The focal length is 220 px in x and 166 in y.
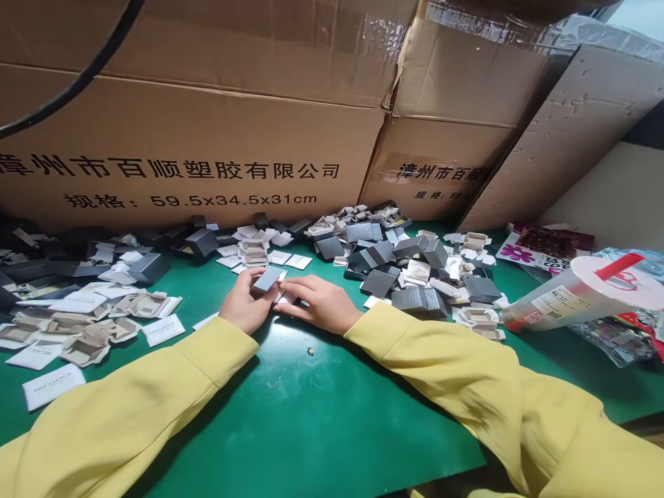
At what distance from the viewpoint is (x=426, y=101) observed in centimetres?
35.4

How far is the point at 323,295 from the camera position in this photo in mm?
294

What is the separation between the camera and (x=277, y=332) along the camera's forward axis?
31.8cm

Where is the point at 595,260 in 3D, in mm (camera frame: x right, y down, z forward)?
(337, 20, 277)

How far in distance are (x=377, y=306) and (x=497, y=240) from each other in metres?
0.482

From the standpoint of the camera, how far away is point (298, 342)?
30.9 cm

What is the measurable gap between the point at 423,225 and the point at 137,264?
668mm

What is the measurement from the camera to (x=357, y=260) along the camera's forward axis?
42.4 cm

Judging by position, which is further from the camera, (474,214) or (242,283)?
(474,214)

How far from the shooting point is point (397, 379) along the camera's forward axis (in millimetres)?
283

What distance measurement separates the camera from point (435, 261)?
36.7 centimetres

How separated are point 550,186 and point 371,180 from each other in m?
0.485

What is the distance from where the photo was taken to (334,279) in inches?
16.24

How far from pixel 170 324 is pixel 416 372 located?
327 millimetres

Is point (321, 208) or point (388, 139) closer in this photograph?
point (388, 139)

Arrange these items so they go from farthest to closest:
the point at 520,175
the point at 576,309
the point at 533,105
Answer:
the point at 520,175, the point at 533,105, the point at 576,309

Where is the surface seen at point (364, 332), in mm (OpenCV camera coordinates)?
(41, 142, 282)

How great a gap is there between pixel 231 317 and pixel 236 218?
0.898ft

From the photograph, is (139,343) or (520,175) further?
(520,175)

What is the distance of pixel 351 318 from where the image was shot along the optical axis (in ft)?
0.967

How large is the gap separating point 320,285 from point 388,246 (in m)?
0.165

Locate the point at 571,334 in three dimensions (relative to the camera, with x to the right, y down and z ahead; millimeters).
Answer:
(412, 194, 371)

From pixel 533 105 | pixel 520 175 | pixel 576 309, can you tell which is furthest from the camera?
pixel 520 175
